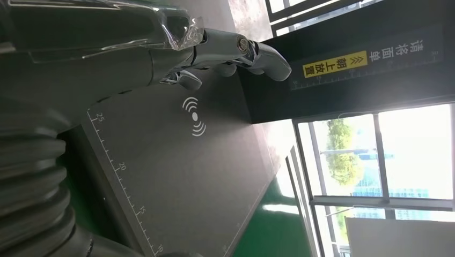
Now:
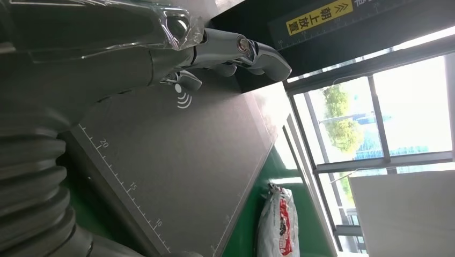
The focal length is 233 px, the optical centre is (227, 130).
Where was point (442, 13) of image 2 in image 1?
[450, 79]
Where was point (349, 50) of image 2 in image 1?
[359, 96]
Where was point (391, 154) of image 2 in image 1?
[390, 194]
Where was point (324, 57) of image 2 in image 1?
[334, 101]
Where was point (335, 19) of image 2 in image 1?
[349, 69]
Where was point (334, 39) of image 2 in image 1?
[346, 87]
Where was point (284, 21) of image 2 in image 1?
[301, 64]
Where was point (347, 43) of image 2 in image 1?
[359, 92]
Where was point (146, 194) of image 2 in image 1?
[153, 218]
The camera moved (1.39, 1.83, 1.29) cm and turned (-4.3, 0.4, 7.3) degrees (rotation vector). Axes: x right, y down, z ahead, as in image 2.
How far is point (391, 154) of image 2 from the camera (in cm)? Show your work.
In image 1: (390, 194)
Lens distortion: small
With the camera's turn undone = (390, 194) rotated by (4.3, -0.4, -7.3) degrees = (391, 155)
Parallax in y = 155 − 154 = 1 px, too small to triangulate
Estimated depth ≈ 251.3 cm
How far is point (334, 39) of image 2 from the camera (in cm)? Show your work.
In image 1: (346, 87)
Lens distortion: small
With the camera's turn undone = (346, 87) rotated by (4.3, -0.4, -7.3) degrees = (339, 54)
Parallax in y = 54 − 39 = 15 px
Pixels from centre = 54 − 130 = -76 px
Depth = (focal length × move down − pixels from centre × move ahead) / parallax = (233 × 1.83 − (-76) × 1.29) / 15 = (426.39 − (-98.04)) / 15 = 524.43 / 15 = 35.0 cm
